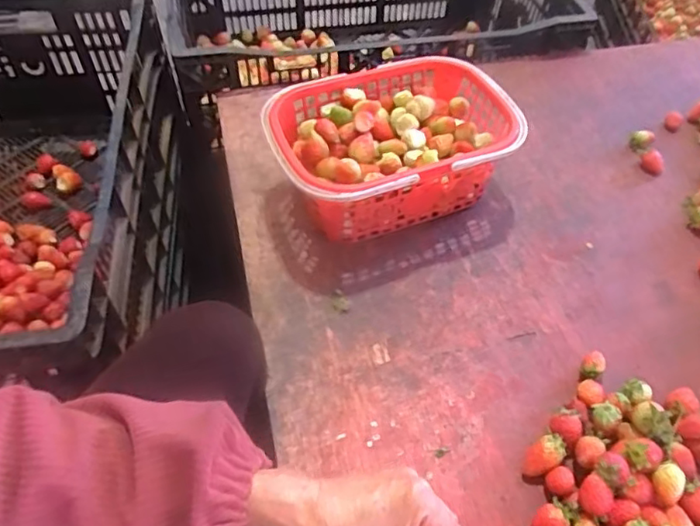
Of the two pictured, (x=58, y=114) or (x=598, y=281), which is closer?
(x=598, y=281)

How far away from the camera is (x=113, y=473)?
0.339 meters

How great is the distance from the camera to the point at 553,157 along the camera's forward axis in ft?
2.233

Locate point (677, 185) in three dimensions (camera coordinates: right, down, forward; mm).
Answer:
(380, -89, 644)

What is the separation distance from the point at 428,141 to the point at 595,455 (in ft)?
1.072

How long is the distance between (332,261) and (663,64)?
0.557 m

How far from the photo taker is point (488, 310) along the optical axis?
54.3 cm

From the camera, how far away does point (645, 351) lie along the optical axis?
1.700ft

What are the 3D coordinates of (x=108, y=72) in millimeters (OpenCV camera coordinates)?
(-363, -289, 915)

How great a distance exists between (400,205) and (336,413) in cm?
20.5

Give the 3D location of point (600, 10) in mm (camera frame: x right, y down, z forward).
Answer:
(639, -644, 1425)

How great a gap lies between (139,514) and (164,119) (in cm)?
66.6

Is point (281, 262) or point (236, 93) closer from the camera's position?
point (281, 262)

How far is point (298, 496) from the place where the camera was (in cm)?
34.7

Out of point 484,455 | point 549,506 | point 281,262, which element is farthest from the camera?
point 281,262

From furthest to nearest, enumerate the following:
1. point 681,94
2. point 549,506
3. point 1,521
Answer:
point 681,94
point 549,506
point 1,521

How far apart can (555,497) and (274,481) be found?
0.219m

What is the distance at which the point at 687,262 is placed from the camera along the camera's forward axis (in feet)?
1.909

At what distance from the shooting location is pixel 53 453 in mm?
334

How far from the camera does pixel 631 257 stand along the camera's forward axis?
1.920ft

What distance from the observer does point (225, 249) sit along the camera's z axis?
3.145 feet

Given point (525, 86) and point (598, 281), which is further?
point (525, 86)

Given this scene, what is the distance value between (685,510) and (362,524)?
26.0cm
